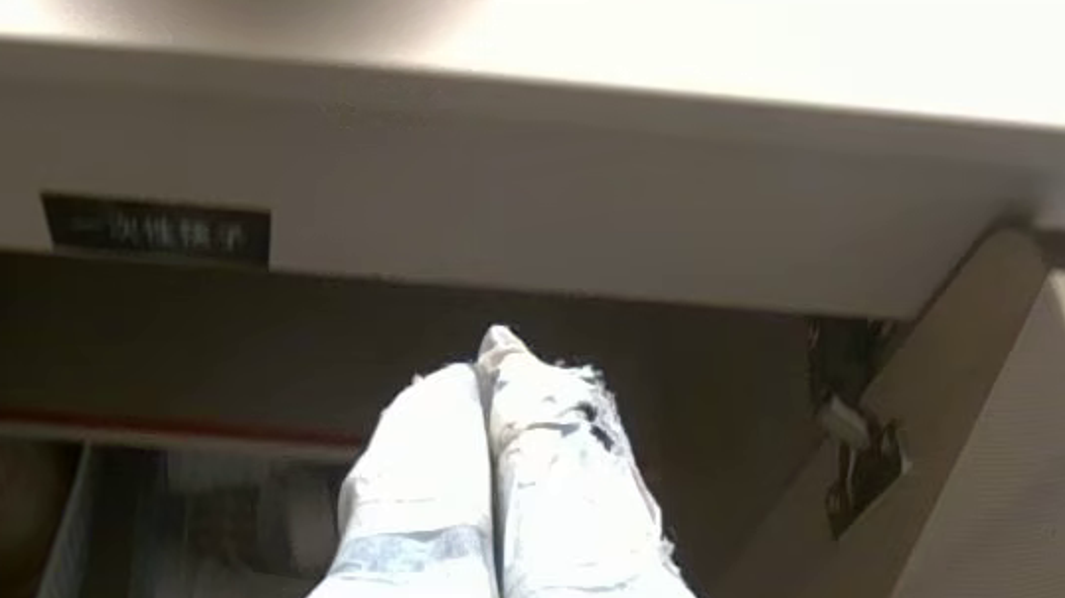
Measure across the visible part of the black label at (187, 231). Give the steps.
True size ≈ 7.0 cm
Opposite edges: (48, 221), (269, 238)
Size in the image = √((269 - 48)² + (238 - 221)²) = 222 px
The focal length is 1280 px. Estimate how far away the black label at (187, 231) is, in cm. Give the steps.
Depth = focal length · true size / size in the image = 1280 · 7.0 / 222 = 40.4 cm
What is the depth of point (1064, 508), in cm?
34.1
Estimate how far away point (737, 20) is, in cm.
31.7
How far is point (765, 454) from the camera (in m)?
0.569
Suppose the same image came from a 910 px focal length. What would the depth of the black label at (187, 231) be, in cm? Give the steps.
Depth = focal length · true size / size in the image = 910 · 7.0 / 222 = 28.7 cm
